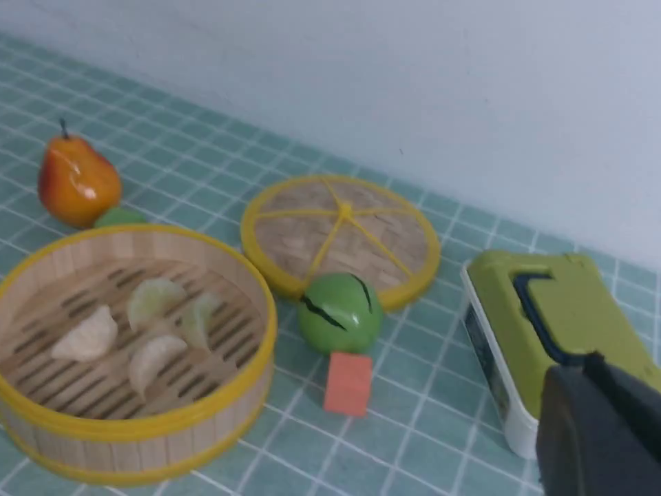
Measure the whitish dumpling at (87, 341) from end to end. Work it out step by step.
True size ≈ 4.8 cm
Endpoints: (66, 359), (114, 320)
Size in pixels = sqrt((114 - 66)^2 + (359 - 320)^2) = 62 px
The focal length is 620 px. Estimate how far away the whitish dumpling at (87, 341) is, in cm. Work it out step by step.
Distance = focal length * true size / size in pixels = 620 * 4.8 / 62 = 48.0 cm
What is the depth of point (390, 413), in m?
0.531
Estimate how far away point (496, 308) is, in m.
0.544
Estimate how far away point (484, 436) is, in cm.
52.5
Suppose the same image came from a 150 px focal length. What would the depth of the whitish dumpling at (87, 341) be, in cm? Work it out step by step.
Distance = focal length * true size / size in pixels = 150 * 4.8 / 62 = 11.6 cm
